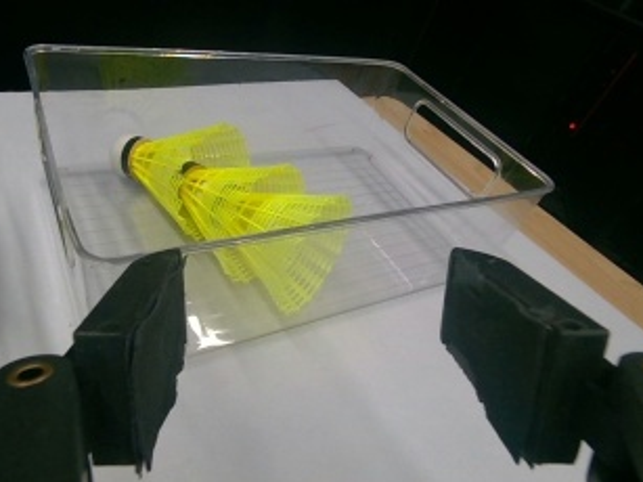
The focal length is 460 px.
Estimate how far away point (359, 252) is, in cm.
20.8
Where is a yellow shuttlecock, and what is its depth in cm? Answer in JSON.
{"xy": [151, 160], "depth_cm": 25.8}
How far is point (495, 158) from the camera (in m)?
0.291
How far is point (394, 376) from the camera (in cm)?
23.5
